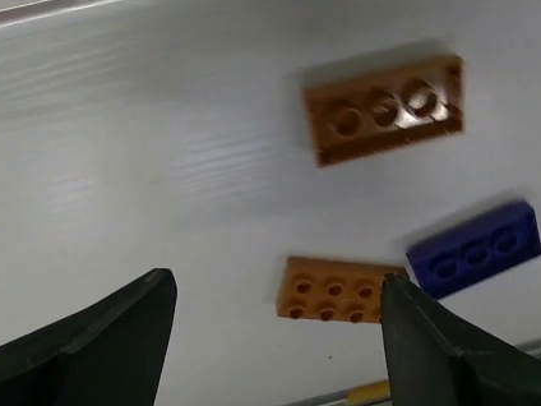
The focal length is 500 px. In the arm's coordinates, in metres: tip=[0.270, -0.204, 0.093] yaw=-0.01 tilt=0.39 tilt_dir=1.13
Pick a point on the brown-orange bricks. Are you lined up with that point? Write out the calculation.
Brown-orange bricks: at (337, 289)
Where the gripper would land: (248, 173)
Offset right in the picture ≈ 0.042 m
Offset up in the picture ≈ -0.064 m
Picture right, in the arm's axes = (cos(yaw), sin(yaw)) = (cos(-0.01), sin(-0.01)) = (1.000, -0.010)
Picture up, in the arm's axes = (-sin(yaw), cos(yaw)) = (0.010, 1.000)
Move = offset right * picture right + offset up * picture up = 0.042 * (1.000, -0.010) + (-0.064) * (0.010, 1.000) = (0.041, -0.064) m
New position = tip + move = (0.270, -0.204) + (0.041, -0.064) = (0.311, -0.268) m
Length of the move = sqrt(0.041^2 + (-0.064)^2) = 0.076 m
Lined up (within 0.02 m)? 0.076 >= 0.02, so no
